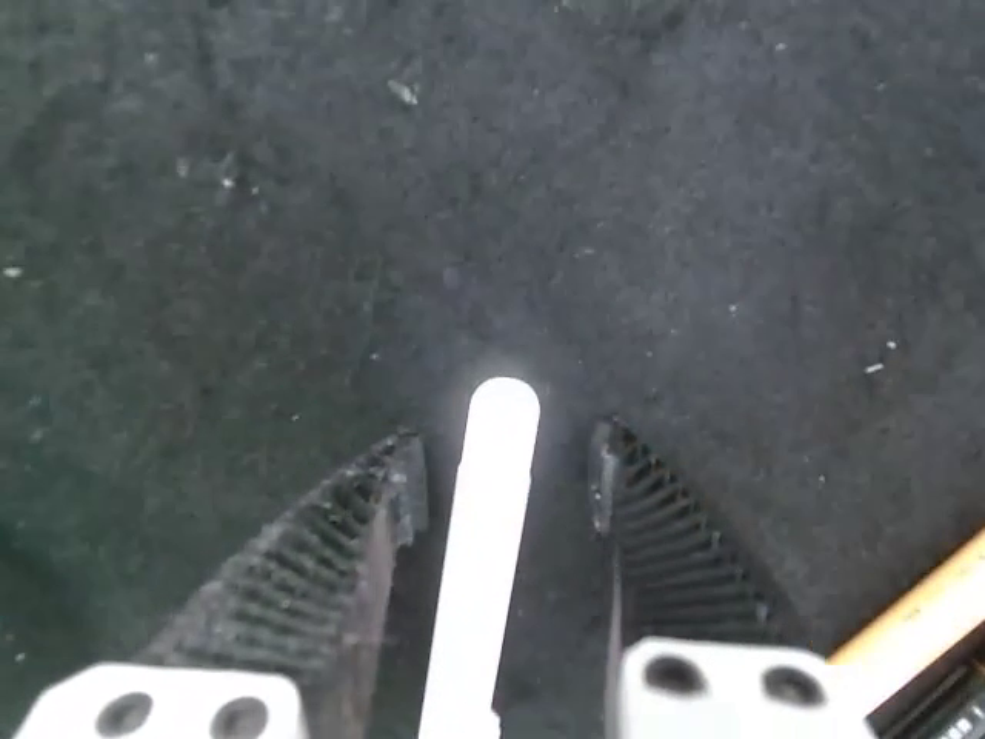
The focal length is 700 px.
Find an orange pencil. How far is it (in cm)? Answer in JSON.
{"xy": [908, 618], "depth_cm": 13.3}
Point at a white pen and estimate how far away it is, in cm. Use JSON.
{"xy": [490, 525], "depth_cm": 12.7}
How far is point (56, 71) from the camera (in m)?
0.106
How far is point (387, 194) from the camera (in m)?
0.113
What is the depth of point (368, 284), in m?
0.117
